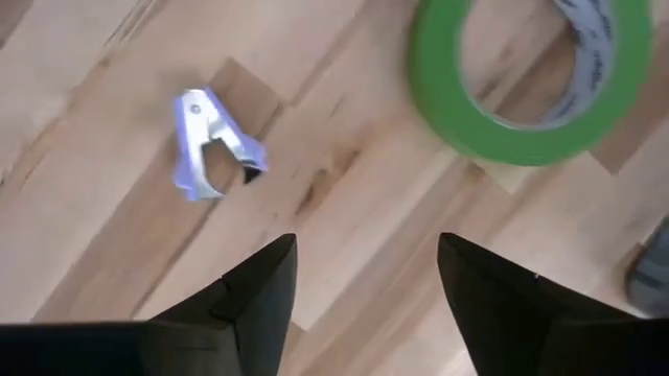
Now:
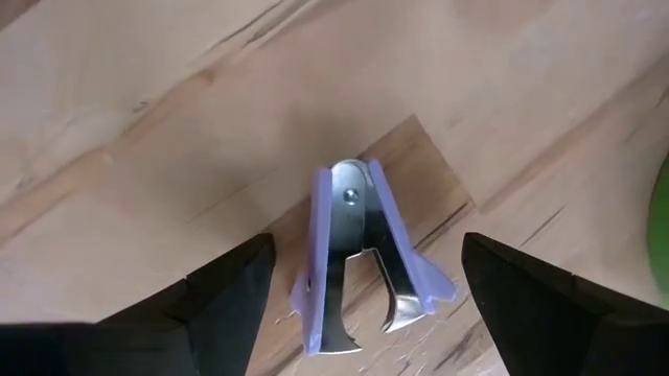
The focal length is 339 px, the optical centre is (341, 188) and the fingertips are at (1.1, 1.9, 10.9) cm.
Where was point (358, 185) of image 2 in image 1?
[198, 102]
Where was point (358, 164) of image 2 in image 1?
[197, 91]
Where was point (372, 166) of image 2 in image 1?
[206, 90]
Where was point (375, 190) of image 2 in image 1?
[210, 103]
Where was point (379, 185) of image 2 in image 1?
[212, 100]
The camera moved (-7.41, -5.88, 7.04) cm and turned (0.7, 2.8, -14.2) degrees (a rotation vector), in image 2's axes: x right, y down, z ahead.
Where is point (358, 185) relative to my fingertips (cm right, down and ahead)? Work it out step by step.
In image 1: (198, 102)
Lens distortion: small
Without the rotation = (198, 102) rotated by (-0.7, -2.8, 14.2) degrees = (204, 70)
Parallax in x = 204 - 358 = -154 px
Pixels from centre = 204 - 341 = -137 px
Depth = (focal length * move right - pixels from centre * move ahead) / parallax = (339 * (-7.41) - (-137) * 7.04) / (-154) = (-2511.99 - (-964.48)) / (-154) = -1547.51 / (-154) = 10.0 cm
Right of the camera = (x - centre x) * depth / focal length = (358 - 341) * 10.0 / 339 = 0.5 cm
Down from the camera = (y - centre y) * depth / focal length = (185 - 188) * 10.0 / 339 = -0.1 cm
From the fingertips = (right, down, depth) - fingertips = (0.5, -0.1, 10.0) - (1.1, 1.9, 10.9) = (-0.6, -2.0, -0.9) cm
Between the fingers? no
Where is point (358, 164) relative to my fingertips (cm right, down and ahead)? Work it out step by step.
In image 1: (197, 91)
Lens distortion: small
Without the rotation = (197, 91) rotated by (-0.7, -2.8, 14.2) degrees = (206, 59)
Parallax in x = 206 - 358 = -152 px
Pixels from centre = 206 - 341 = -135 px
Depth = (focal length * move right - pixels from centre * move ahead) / parallax = (339 * (-7.41) - (-135) * 7.04) / (-152) = (-2511.99 - (-950.4)) / (-152) = -1561.59 / (-152) = 10.3 cm
Right of the camera = (x - centre x) * depth / focal length = (358 - 341) * 10.3 / 339 = 0.5 cm
Down from the camera = (y - centre y) * depth / focal length = (164 - 188) * 10.3 / 339 = -0.7 cm
From the fingertips = (right, down, depth) - fingertips = (0.5, -0.7, 10.3) - (1.1, 1.9, 10.9) = (-0.6, -2.6, -0.6) cm
Between the fingers? no
